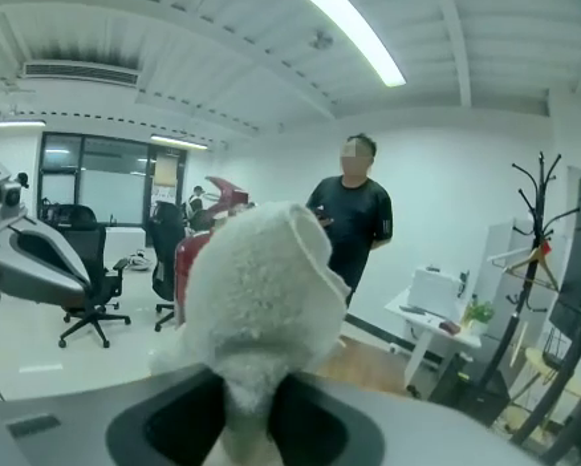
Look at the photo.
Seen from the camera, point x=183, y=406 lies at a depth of 0.05 m.
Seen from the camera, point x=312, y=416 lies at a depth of 0.06 m.
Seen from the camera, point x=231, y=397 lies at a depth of 0.07 m.
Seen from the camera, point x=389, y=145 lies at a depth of 2.33 m.
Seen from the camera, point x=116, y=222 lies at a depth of 3.49 m.
